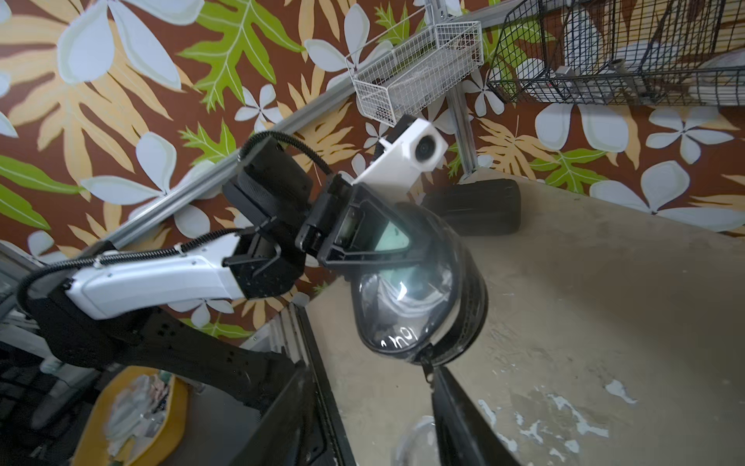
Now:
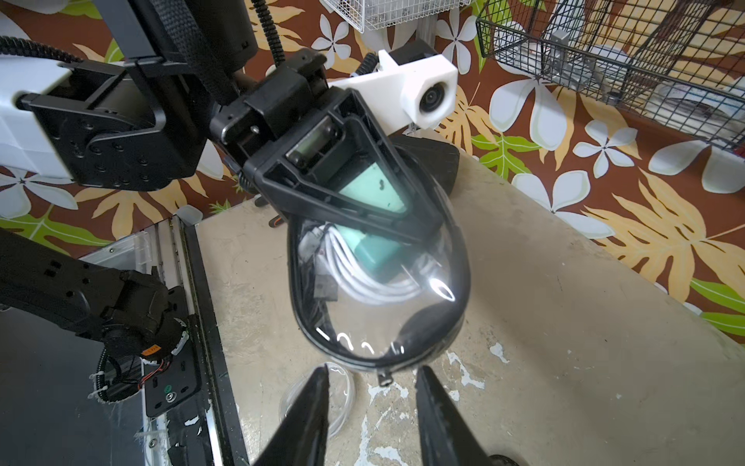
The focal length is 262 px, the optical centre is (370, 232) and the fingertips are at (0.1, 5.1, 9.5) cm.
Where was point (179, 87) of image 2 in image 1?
[284, 225]
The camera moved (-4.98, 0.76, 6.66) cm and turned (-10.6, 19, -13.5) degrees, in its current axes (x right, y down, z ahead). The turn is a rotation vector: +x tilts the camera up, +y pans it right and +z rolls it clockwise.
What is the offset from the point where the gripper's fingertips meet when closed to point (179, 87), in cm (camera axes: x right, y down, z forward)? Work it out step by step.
In image 1: (284, 225)
Lens distortion: small, but non-square pixels can throw off triangulation
Depth by eye ~ 16.8 cm
Right of the camera ~ -12.3 cm
Down from the camera ~ -8.7 cm
From the fingertips = (right, down, depth) - fingertips = (-12.3, -8.7, 16.8) - (0.1, 5.1, 9.5) = (-12.4, -13.8, 7.3) cm
Between the fingers? no
